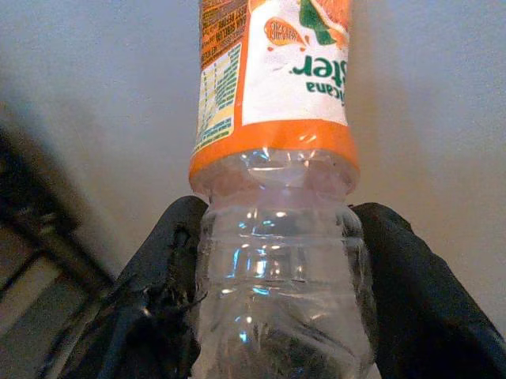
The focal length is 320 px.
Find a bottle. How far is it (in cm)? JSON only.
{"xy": [287, 309], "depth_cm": 6.6}
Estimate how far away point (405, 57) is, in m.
0.170
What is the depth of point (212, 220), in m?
0.077
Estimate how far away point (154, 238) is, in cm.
7.3
